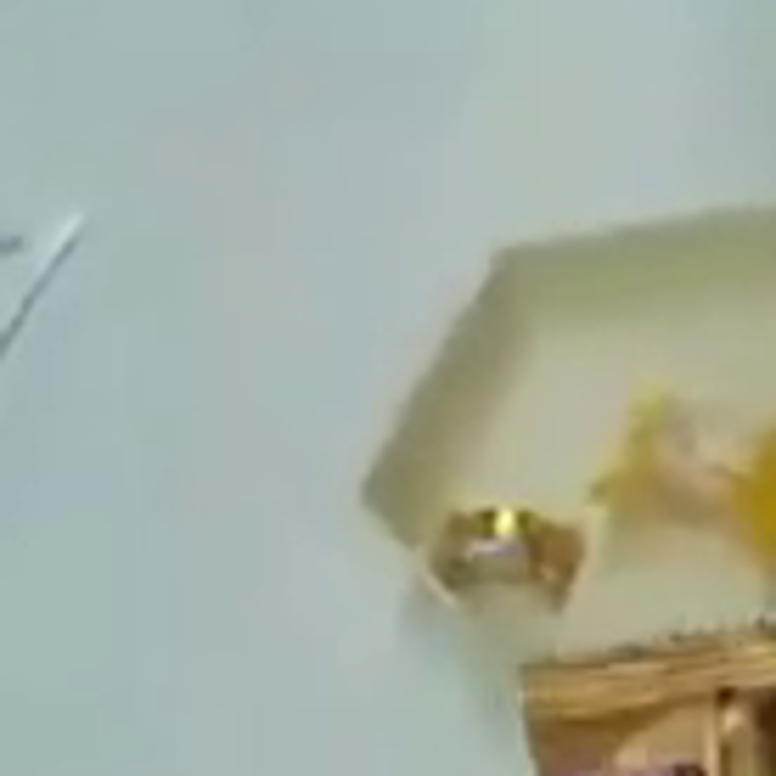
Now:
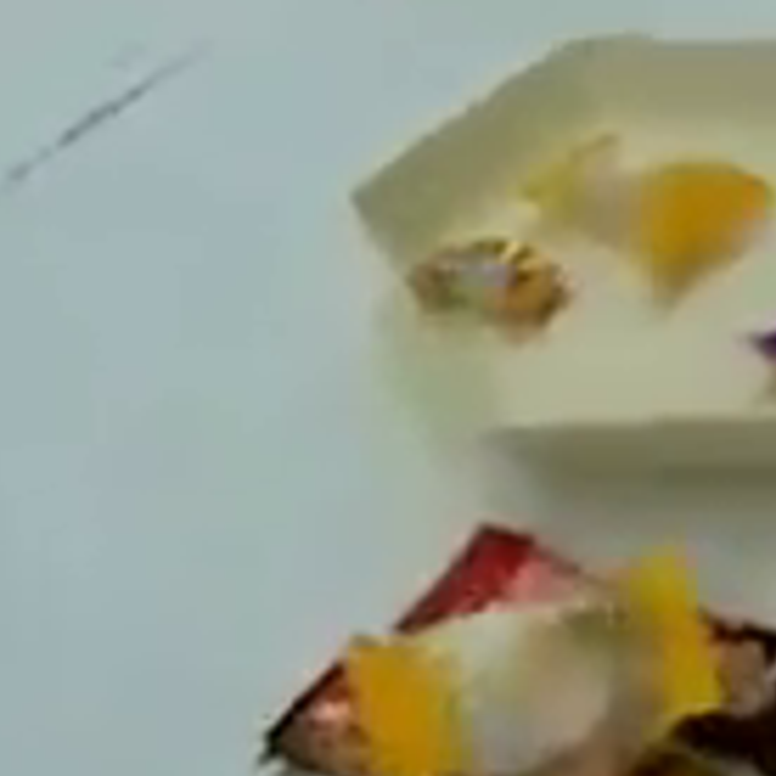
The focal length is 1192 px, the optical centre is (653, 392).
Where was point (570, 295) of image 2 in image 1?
[583, 554]
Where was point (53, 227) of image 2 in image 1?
[8, 500]
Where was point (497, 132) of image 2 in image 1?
[457, 368]
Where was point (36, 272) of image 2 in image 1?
[13, 561]
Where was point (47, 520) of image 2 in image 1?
out of view
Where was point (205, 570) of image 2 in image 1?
out of view
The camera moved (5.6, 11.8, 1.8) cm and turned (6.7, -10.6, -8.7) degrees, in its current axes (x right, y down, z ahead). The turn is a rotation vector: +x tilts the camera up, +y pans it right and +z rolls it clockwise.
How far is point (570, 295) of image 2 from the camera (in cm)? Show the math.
Same point in image 1: (583, 554)
Lens distortion: small
With the camera's turn undone = (583, 554) rotated by (-6.7, 10.6, 8.7) degrees = (769, 704)
Disparity in y = 704 - 295 = 409 px
Pixels from centre = 704 - 392 = 312 px
Depth = (focal length × move down - pixels from centre × move ahead) / disparity = (1192 × 11.8 - 312 × 1.8) / 409 = (14065.6 - 561.6) / 409 = 13504 / 409 = 33.0 cm
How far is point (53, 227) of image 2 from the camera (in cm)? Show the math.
Same point in image 1: (8, 500)
Lens distortion: too large to triangulate
Depth by eye ≈ 40.4 cm
